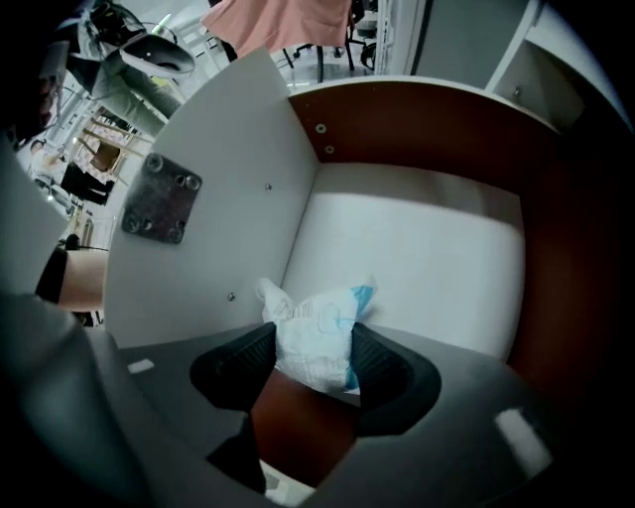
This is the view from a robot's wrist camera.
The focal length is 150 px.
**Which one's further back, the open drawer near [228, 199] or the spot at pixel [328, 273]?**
The spot at pixel [328, 273].

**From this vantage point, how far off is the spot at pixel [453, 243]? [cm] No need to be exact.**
Around 13 cm.

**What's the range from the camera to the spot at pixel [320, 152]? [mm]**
Around 176 mm.

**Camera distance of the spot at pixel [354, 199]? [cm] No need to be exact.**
Around 17 cm.

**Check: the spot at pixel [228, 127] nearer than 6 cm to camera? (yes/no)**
No.

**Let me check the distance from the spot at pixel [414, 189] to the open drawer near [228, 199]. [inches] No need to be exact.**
Around 8 in.

